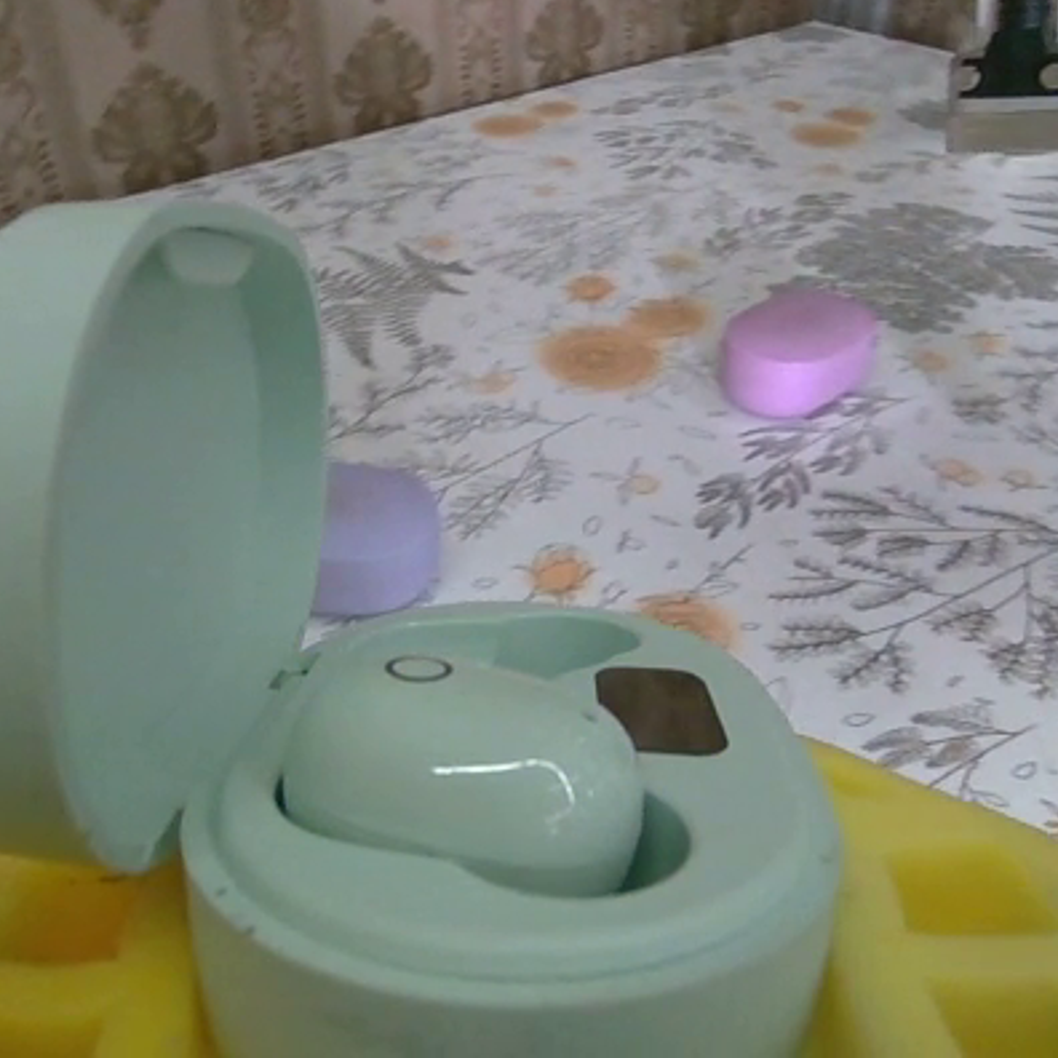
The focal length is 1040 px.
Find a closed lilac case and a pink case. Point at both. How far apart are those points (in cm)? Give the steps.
Closed lilac case: pixel (372, 538), depth ≈ 26.7 cm
Pink case: pixel (805, 348), depth ≈ 34.4 cm
Difference across the image ≈ 14.4 cm
Depth difference = 34.4 - 26.7 = 7.7 cm
Total distance = sqrt(difference across the image^2 + depth difference^2) = sqrt(14.4^2 + 7.7^2) = 16.3 cm
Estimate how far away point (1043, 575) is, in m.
0.288
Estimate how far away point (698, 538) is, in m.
0.303
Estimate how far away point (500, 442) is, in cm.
34.5
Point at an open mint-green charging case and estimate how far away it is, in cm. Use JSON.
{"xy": [506, 973], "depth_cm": 4.6}
